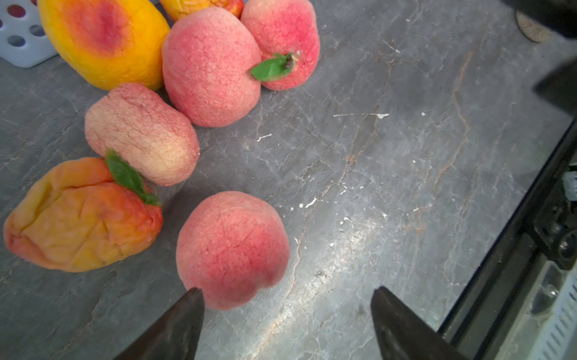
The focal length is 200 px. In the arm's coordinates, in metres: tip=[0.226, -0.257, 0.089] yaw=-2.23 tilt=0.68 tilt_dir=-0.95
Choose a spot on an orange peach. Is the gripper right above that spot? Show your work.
Orange peach: at (81, 223)
Where the gripper would land: (277, 280)
Offset right in the image ~ -0.106 m
Offset up in the image ~ 0.032 m
Image right, in the arm's axes = (cos(yaw), sin(yaw)) = (cos(-2.23), sin(-2.23)) = (-0.612, -0.790)
Image up, in the arm's axes = (-sin(yaw), cos(yaw)) = (0.790, -0.612)
Move = offset right * image right + offset up * image up = -0.106 * (-0.612, -0.790) + 0.032 * (0.790, -0.612) = (0.090, 0.064) m
New position = tip + move = (0.226, -0.257) + (0.090, 0.064) = (0.316, -0.193) m
Length of the move = sqrt(0.090**2 + 0.064**2) = 0.110 m
Lined up (within 0.02 m)? 0.110 >= 0.02, so no
